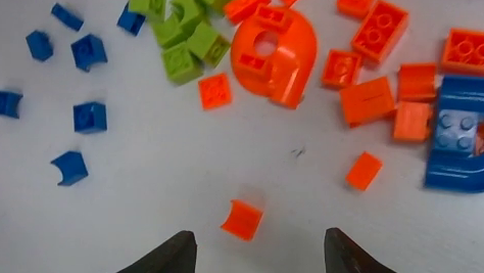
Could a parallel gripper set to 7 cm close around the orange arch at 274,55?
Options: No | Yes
Yes
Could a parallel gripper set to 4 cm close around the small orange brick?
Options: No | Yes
Yes
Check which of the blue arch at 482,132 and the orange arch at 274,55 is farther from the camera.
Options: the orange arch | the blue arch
the orange arch
